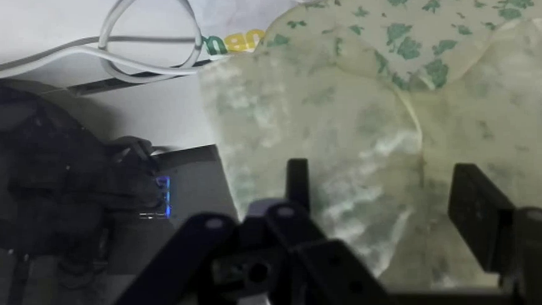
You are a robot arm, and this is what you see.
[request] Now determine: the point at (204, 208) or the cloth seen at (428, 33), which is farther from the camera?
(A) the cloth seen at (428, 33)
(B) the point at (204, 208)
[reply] (B) the point at (204, 208)
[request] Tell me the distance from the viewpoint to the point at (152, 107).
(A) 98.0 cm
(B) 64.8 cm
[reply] (B) 64.8 cm
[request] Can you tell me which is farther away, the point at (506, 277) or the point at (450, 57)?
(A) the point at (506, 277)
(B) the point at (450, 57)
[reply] (B) the point at (450, 57)
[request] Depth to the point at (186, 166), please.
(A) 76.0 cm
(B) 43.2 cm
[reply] (A) 76.0 cm
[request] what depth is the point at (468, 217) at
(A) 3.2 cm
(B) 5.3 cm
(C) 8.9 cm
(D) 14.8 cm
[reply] (D) 14.8 cm
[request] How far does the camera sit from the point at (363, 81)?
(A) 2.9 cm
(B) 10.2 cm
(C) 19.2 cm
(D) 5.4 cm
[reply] (C) 19.2 cm
